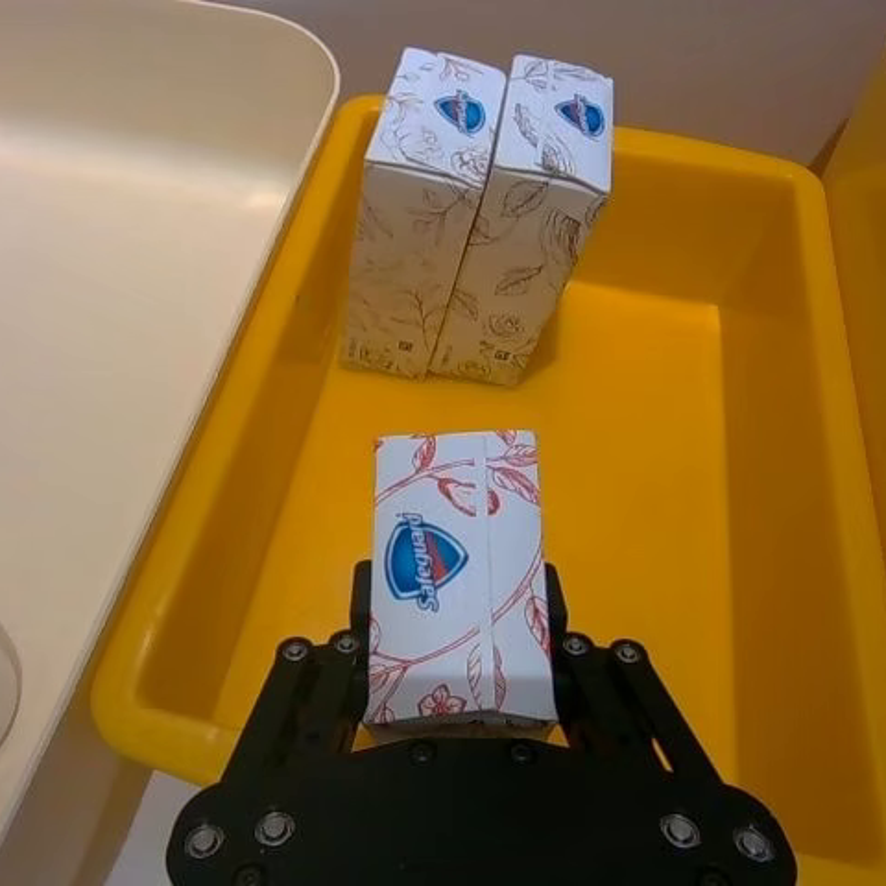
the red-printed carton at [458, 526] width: 34 millimetres
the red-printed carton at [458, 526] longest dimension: 58 millimetres
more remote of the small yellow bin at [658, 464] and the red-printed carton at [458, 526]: the small yellow bin
